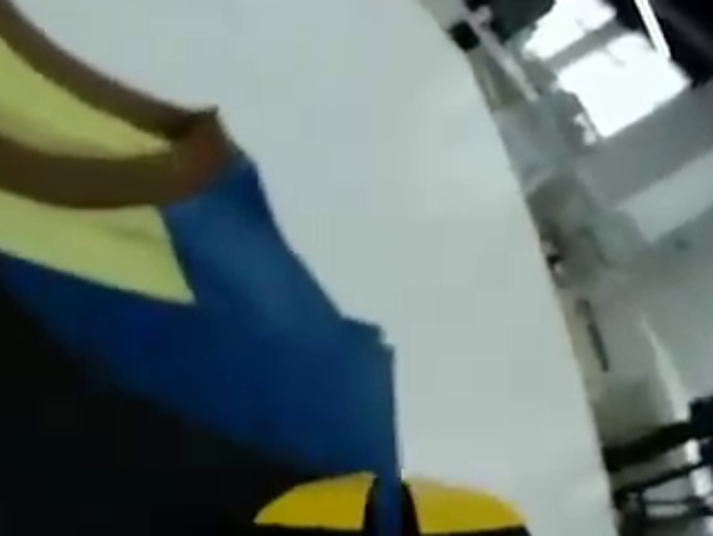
The image puts the garment at x=97, y=357 at a depth of 10.3 centimetres.
Depth-wise, of point x=171, y=321 and point x=550, y=106, the nearer is point x=171, y=321.
Looking at point x=436, y=534 and point x=308, y=193, what sits nearer the lens is point x=436, y=534.
From the lens, point x=270, y=528 is about 8.5 centimetres away.
Between the garment at x=97, y=357 and point x=270, y=528, the distance is 5.8 centimetres.
Of point x=110, y=122 and point x=709, y=236, the more distant from the viewpoint is point x=709, y=236.
